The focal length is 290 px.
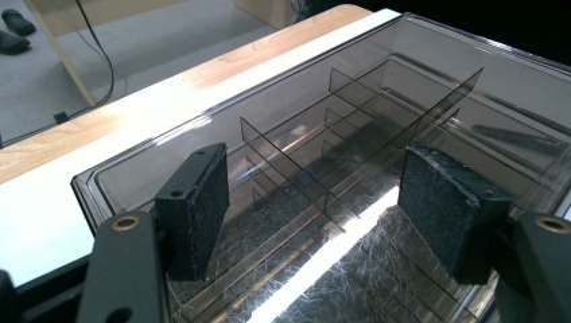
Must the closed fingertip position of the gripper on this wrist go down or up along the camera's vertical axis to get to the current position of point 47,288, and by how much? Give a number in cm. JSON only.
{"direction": "down", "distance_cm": 2.4}

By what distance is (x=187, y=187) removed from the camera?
7.4 centimetres

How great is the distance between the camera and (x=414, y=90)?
21.6 cm

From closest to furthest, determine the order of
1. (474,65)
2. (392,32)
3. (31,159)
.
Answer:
(474,65), (392,32), (31,159)

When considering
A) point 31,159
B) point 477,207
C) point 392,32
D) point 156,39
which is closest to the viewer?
point 477,207

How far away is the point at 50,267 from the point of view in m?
0.195

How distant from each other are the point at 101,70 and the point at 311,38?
1.562 m

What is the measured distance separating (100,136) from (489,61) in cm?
34.6

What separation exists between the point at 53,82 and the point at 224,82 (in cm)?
168.5

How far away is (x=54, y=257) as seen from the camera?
0.653ft

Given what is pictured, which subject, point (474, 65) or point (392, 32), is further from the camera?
point (392, 32)

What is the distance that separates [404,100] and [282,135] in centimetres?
10.0

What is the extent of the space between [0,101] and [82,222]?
1.788 metres

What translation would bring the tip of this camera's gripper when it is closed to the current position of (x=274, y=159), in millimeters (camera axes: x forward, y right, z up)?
(40, -16, 3)

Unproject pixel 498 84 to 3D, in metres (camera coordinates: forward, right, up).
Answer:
(0.183, 0.134, 0.049)

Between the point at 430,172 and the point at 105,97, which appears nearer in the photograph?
the point at 430,172

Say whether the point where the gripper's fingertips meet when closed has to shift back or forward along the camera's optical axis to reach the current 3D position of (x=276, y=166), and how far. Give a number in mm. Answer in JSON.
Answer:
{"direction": "forward", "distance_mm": 42}

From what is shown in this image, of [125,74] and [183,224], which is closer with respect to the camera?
[183,224]

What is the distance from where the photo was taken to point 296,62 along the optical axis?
0.354 meters

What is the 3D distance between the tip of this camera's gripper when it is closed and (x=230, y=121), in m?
0.062

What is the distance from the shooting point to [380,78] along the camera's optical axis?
0.747 feet

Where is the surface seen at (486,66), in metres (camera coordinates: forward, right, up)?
(0.184, 0.128, 0.060)

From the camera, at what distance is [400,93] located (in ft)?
0.718

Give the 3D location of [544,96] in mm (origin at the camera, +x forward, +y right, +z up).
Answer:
(169, 151, 38)

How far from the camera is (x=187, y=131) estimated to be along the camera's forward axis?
0.138 meters

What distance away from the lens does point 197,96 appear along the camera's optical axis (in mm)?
341

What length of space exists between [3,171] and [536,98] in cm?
43.2
